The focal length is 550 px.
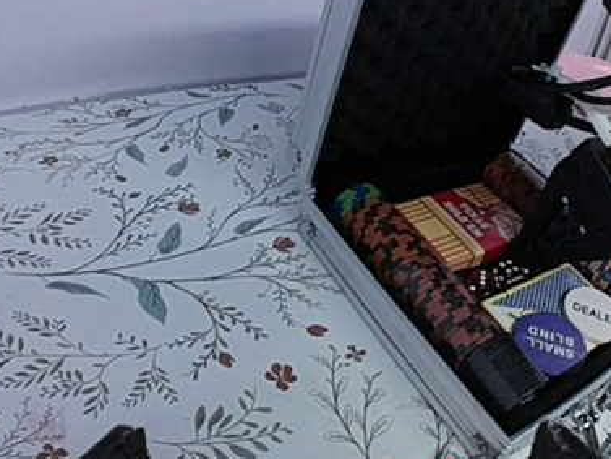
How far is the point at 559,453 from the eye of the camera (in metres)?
0.081

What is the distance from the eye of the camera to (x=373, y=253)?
32.6 cm

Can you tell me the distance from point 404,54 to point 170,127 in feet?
0.757

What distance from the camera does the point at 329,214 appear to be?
357 millimetres

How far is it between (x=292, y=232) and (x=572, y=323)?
195 mm

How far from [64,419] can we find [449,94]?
315mm

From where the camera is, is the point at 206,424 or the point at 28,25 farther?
the point at 28,25

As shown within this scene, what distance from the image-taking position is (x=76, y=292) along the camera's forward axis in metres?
0.313

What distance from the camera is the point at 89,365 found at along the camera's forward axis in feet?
0.914

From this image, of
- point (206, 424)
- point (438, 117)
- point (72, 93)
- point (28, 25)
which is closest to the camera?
point (206, 424)

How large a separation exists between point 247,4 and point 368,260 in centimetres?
32.9

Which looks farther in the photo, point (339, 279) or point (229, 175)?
point (229, 175)

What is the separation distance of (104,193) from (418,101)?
23.3 cm

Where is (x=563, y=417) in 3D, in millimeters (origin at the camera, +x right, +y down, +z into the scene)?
(135, 103, 262)

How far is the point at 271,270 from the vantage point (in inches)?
13.86

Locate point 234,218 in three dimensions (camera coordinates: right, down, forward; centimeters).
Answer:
(-5.0, -0.8, 38.6)

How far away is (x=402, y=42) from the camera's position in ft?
1.002

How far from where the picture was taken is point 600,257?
0.294 metres

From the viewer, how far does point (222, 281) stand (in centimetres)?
34.0

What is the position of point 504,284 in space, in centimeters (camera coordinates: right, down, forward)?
(12.7, 3.7, 33.8)

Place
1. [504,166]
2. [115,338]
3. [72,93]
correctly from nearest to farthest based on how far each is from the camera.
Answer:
1. [115,338]
2. [504,166]
3. [72,93]

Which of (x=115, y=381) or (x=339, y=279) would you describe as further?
(x=339, y=279)

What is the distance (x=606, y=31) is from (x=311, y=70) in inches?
29.11
